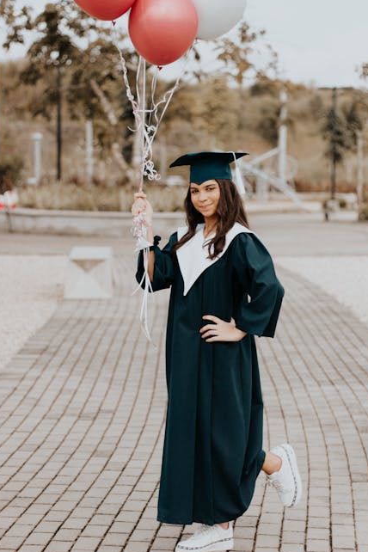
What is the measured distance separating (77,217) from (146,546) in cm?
2057

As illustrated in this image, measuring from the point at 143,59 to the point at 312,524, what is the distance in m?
2.36

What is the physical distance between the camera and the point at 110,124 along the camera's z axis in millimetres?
25234

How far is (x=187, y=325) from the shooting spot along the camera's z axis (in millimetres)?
4563

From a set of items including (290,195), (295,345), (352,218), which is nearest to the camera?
(295,345)

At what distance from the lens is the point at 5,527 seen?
5.03 m

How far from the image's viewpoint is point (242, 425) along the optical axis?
4506 mm

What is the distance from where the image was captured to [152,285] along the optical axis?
4654mm

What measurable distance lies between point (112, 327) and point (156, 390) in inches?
126

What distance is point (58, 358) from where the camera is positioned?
31.4 feet

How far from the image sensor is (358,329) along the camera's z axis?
11.4m

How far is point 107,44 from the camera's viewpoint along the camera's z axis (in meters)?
19.8

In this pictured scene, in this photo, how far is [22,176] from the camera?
141 feet

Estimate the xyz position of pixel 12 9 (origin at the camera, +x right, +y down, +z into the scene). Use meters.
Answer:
(-2.34, -3.64, 14.71)

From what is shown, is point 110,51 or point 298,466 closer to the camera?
point 298,466

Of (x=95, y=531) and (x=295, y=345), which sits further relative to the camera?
(x=295, y=345)

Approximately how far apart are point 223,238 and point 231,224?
0.24ft

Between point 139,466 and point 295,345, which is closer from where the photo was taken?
point 139,466

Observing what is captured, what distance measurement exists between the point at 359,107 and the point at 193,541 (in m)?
18.3

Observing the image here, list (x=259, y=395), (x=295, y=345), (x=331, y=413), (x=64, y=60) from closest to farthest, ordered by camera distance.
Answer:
(x=259, y=395), (x=331, y=413), (x=295, y=345), (x=64, y=60)

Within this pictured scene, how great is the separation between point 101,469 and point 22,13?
10.3 meters

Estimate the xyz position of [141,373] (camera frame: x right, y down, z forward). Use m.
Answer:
(-0.35, 0.81, 8.97)

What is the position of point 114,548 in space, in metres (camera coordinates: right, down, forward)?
(-0.30, 1.20, 4.72)
